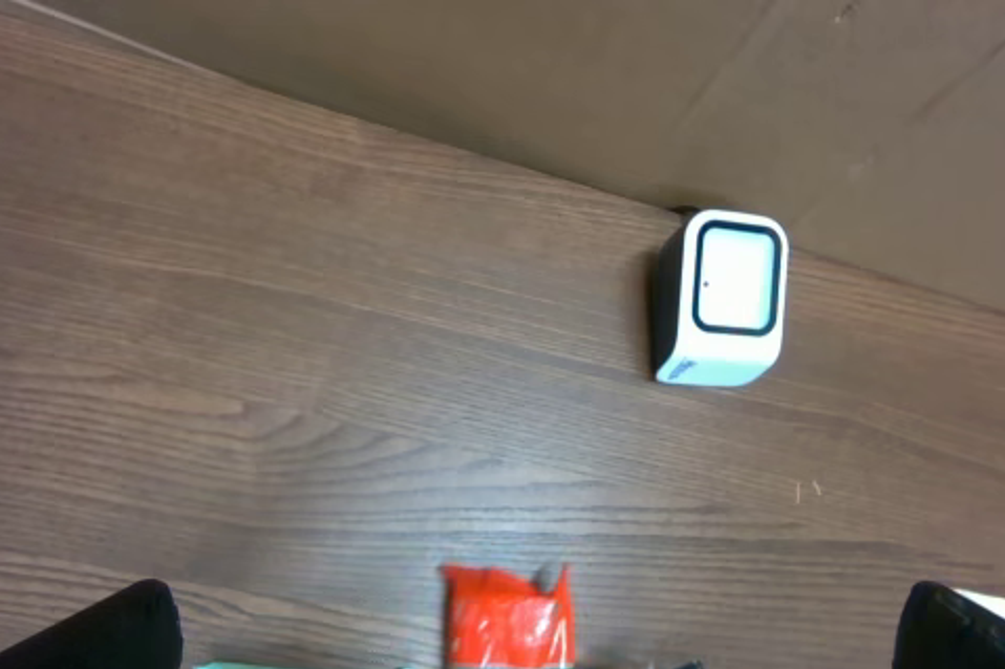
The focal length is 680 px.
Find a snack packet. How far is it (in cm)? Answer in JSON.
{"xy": [512, 628], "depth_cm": 47.4}
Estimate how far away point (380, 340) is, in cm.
51.4
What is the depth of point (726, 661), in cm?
51.1
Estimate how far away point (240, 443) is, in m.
0.47
